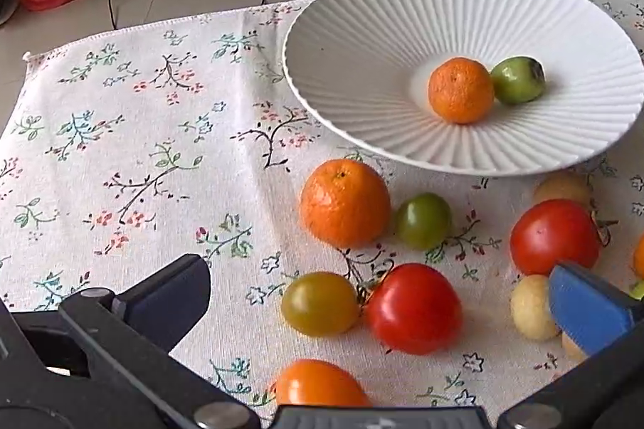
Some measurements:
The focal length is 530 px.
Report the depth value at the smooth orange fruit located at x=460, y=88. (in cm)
Depth: 27.9 cm.

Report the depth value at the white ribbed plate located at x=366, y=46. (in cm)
Depth: 32.7 cm.

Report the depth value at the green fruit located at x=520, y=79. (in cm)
Depth: 29.1 cm.

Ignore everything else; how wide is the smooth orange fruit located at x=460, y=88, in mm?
Around 35 mm across.

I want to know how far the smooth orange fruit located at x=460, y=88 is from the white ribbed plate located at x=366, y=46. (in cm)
approx 7.7 cm

